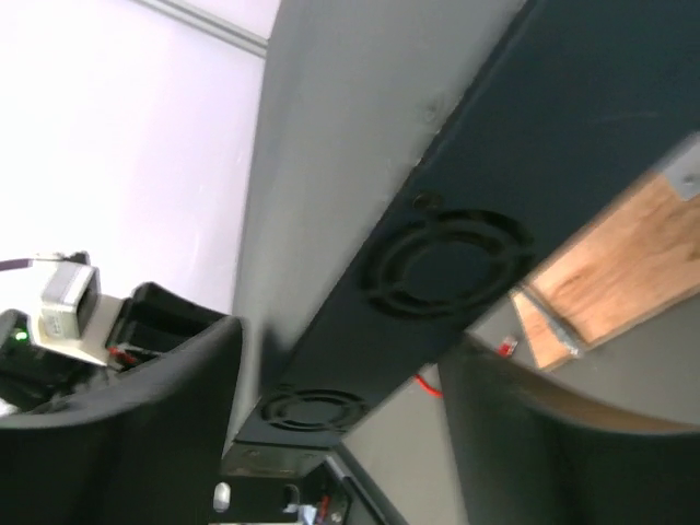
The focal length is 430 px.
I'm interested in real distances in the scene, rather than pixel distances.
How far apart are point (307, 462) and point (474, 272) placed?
0.132 meters

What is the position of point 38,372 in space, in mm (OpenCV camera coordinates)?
(-243, 83, 332)

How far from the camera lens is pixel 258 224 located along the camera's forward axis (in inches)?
8.63

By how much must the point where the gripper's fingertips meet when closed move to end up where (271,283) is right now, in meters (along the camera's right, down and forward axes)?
(-0.024, -0.014, 0.005)

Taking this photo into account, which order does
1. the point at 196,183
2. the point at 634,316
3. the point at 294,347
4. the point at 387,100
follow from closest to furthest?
the point at 387,100 → the point at 294,347 → the point at 634,316 → the point at 196,183

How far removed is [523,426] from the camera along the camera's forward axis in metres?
0.074

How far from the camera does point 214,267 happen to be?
3.048 ft

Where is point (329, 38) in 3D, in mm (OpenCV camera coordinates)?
(-7, -84, 157)

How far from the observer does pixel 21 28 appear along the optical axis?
759 millimetres

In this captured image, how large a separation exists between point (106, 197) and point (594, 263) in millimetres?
844

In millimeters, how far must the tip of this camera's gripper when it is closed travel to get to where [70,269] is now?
237

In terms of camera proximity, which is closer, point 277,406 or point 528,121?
point 528,121

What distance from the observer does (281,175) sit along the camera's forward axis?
18.5cm

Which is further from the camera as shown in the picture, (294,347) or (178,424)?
(294,347)

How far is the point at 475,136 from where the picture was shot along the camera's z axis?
65 millimetres

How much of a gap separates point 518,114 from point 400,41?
0.121 ft

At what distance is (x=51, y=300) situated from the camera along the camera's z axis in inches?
10.73

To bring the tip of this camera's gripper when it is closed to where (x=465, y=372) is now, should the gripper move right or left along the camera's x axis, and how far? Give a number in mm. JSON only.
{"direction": "right", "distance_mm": 33}

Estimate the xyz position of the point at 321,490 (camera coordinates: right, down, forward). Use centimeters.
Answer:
(-4.7, 36.9, 70.1)

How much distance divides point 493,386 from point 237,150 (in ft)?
3.015

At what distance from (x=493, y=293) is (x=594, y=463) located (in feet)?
0.163

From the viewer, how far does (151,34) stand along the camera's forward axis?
2.744 feet

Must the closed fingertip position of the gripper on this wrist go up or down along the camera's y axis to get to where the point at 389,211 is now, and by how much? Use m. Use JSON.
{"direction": "up", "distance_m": 0.030}

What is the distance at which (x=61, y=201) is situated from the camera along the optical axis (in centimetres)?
80.8

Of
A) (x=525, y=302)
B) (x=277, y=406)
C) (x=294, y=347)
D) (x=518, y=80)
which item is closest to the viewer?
(x=518, y=80)

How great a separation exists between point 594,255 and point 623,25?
14.43 inches

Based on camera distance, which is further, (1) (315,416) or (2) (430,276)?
(1) (315,416)
